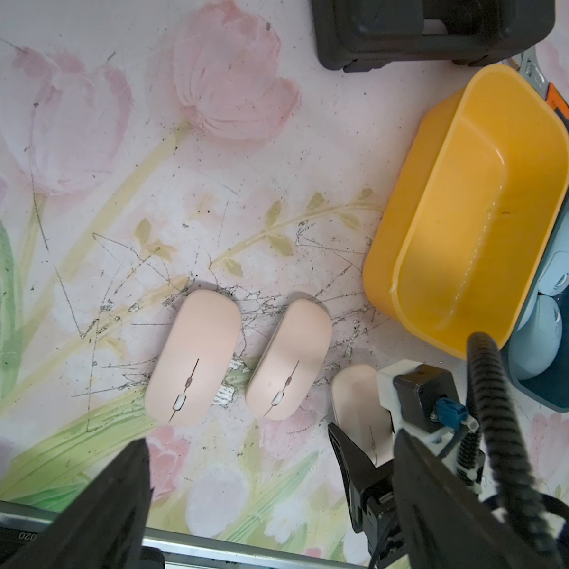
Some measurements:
Which direction and how far sideways to align the fingertips with the yellow bin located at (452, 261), in centimeters? Positive means right.

21

How much approach distance remains between the fingertips and the yellow bin, in centimeters?

27

